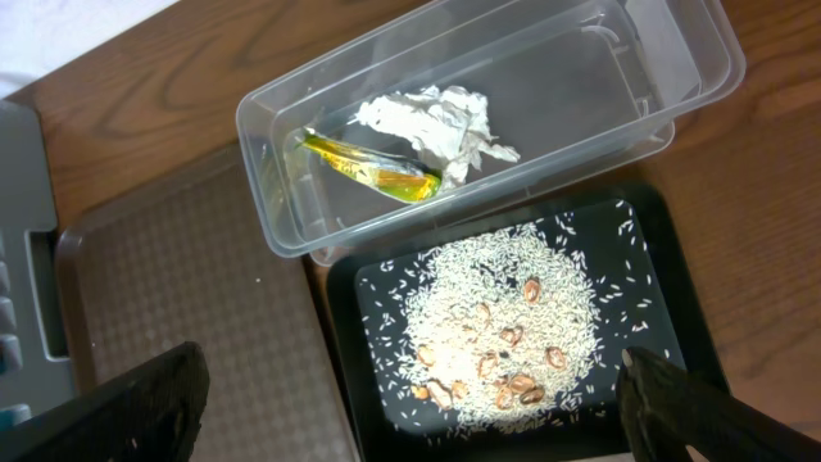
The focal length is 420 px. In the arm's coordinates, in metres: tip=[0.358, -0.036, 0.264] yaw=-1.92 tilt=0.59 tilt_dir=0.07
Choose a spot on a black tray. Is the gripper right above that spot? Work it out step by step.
Black tray: at (667, 295)
Spot straight below the gripper: (490, 302)
Offset right in the picture ≈ 0.135 m
Offset up in the picture ≈ 0.007 m
Picture right, in the arm's axes = (cos(yaw), sin(yaw)) = (cos(-1.92), sin(-1.92)) = (-0.342, -0.940)
Picture up, in the arm's axes = (-sin(yaw), cos(yaw)) = (0.940, -0.342)
Move = offset right · picture right + offset up · picture up = 0.135 · (-0.342, -0.940) + 0.007 · (0.940, -0.342) = (-0.040, -0.129) m
New position = tip + move = (0.358, -0.036) + (-0.040, -0.129) = (0.318, -0.165) m
Distance to move = √((-0.040)² + (-0.129)²) = 0.135 m
Lined up (within 0.02 m)? 0.135 ≥ 0.02, so no
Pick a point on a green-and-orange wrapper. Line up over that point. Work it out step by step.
Green-and-orange wrapper: at (372, 167)
Spot straight below the gripper: (490, 302)
Offset right in the picture ≈ -0.099 m
Offset up in the picture ≈ 0.116 m
Picture right, in the arm's axes = (cos(yaw), sin(yaw)) = (cos(-1.92), sin(-1.92)) = (-0.342, -0.940)
Picture up, in the arm's axes = (-sin(yaw), cos(yaw)) = (0.940, -0.342)
Move = offset right · picture right + offset up · picture up = -0.099 · (-0.342, -0.940) + 0.116 · (0.940, -0.342) = (0.143, 0.053) m
New position = tip + move = (0.358, -0.036) + (0.143, 0.053) = (0.501, 0.017) m
Distance to move = √(0.143² + 0.053²) = 0.153 m
Lined up before the move (within 0.02 m)? 0.153 ≥ 0.02, so no
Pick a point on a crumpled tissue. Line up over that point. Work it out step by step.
Crumpled tissue: at (430, 118)
Spot straight below the gripper: (490, 302)
Offset right in the picture ≈ -0.045 m
Offset up in the picture ≈ 0.153 m
Picture right, in the arm's axes = (cos(yaw), sin(yaw)) = (cos(-1.92), sin(-1.92)) = (-0.342, -0.940)
Picture up, in the arm's axes = (-sin(yaw), cos(yaw)) = (0.940, -0.342)
Move = offset right · picture right + offset up · picture up = -0.045 · (-0.342, -0.940) + 0.153 · (0.940, -0.342) = (0.159, -0.010) m
New position = tip + move = (0.358, -0.036) + (0.159, -0.010) = (0.517, -0.046) m
Distance to move = √(0.159² + (-0.010)²) = 0.159 m
Lined up before the move (within 0.02 m)? 0.159 ≥ 0.02, so no
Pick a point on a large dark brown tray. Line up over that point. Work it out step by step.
Large dark brown tray: at (168, 308)
Spot straight below the gripper: (490, 302)
Offset right in the picture ≈ -0.336 m
Offset up in the picture ≈ -0.015 m
Picture right, in the arm's axes = (cos(yaw), sin(yaw)) = (cos(-1.92), sin(-1.92)) = (-0.342, -0.940)
Picture up, in the arm's axes = (-sin(yaw), cos(yaw)) = (0.940, -0.342)
Move = offset right · picture right + offset up · picture up = -0.336 · (-0.342, -0.940) + (-0.015) · (0.940, -0.342) = (0.101, 0.321) m
New position = tip + move = (0.358, -0.036) + (0.101, 0.321) = (0.459, 0.285) m
Distance to move = √(0.101² + 0.321²) = 0.337 m
Lined up before the move (within 0.02 m)? 0.337 ≥ 0.02, so no
